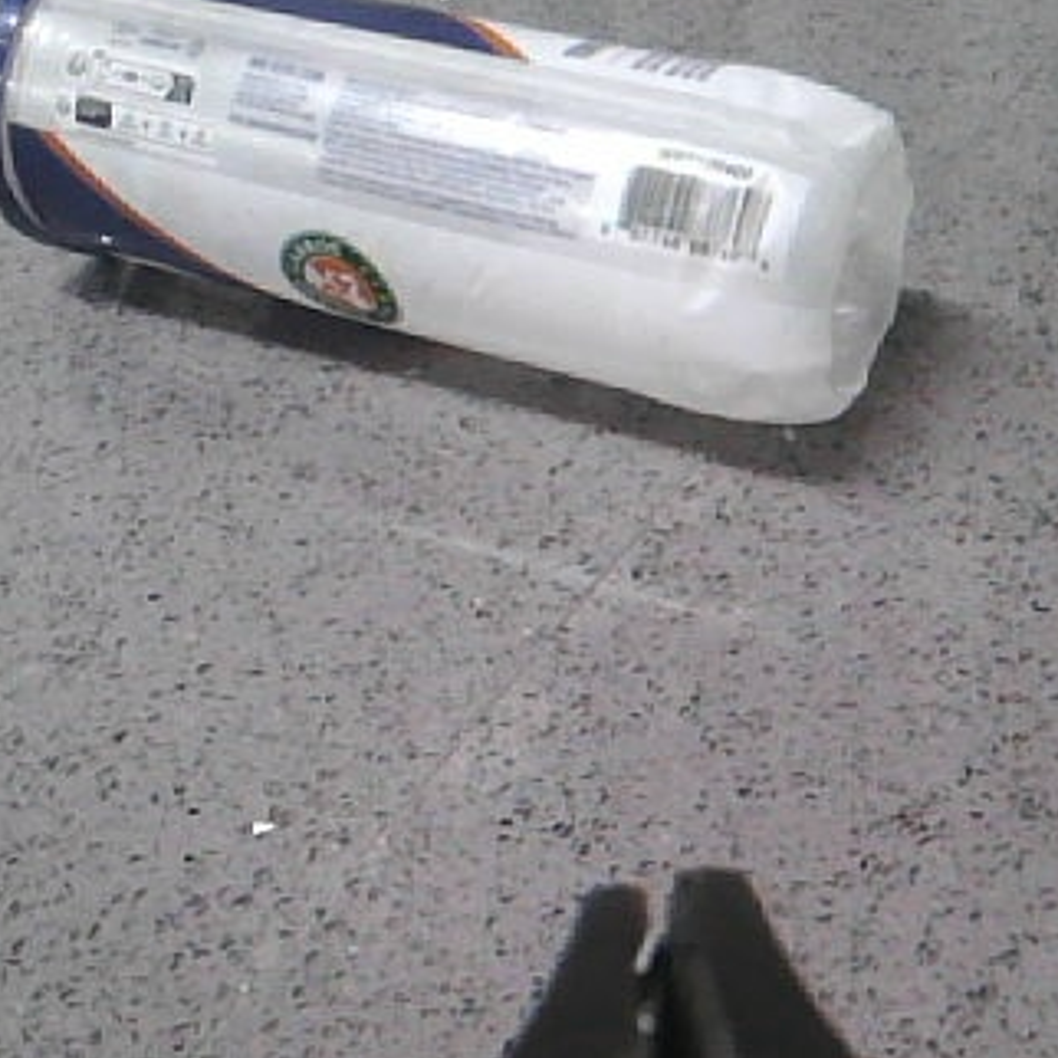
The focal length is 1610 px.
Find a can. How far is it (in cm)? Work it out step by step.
Position in the image: (655, 221)
Opposite edges: (401, 328), (470, 17)
Size in pixels = sqrt((470 - 401)^2 + (328 - 17)^2) = 319 px
Actual size: about 7.0 cm
Depth = focal length * actual size / size in pixels = 1610 * 7.0 / 319 = 35.3 cm
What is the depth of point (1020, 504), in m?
0.349
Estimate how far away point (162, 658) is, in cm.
32.9
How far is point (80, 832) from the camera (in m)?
0.300
